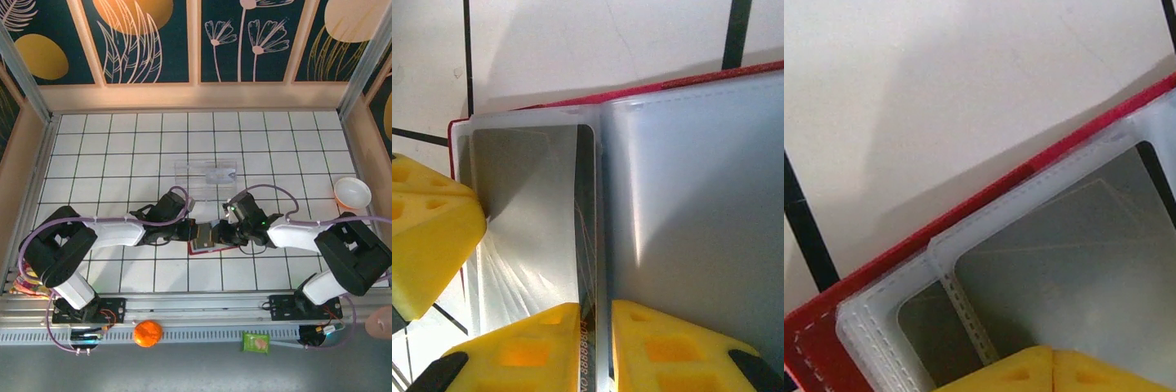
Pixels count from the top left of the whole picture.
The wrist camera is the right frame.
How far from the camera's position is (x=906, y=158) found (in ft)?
0.316

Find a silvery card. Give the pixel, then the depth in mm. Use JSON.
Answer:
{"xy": [1079, 280], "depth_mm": 100}

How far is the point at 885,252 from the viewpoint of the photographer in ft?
0.309

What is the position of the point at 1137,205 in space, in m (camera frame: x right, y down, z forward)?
(0.035, 0.002, 0.106)

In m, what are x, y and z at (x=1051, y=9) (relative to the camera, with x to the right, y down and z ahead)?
(0.016, -0.041, 0.109)

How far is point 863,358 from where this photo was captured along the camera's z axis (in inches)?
3.37

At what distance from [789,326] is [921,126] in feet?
0.138

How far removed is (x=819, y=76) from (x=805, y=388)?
5.4 centimetres

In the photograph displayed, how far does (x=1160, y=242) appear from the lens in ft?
0.354

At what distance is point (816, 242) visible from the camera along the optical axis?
0.295 feet

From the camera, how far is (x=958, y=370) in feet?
0.296

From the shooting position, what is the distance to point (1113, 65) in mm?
116

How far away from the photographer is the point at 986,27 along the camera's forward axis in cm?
10.3

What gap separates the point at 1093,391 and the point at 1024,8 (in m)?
0.078

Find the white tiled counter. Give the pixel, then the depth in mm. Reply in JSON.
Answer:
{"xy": [955, 18], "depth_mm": 100}

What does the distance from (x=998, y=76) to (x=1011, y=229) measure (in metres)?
0.033
